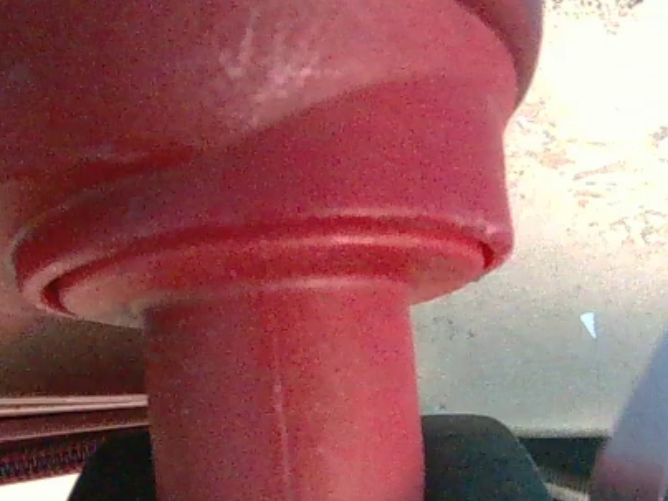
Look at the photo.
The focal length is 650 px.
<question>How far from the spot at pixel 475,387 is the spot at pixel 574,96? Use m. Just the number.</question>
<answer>0.183</answer>
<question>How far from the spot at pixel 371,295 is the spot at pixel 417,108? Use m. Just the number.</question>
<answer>0.018</answer>
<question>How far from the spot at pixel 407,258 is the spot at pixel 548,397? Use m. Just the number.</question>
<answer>0.279</answer>
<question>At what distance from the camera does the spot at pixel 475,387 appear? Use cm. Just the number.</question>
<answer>30.4</answer>
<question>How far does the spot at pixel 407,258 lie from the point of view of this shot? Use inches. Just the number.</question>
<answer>2.5</answer>
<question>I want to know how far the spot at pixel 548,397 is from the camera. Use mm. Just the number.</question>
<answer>316</answer>
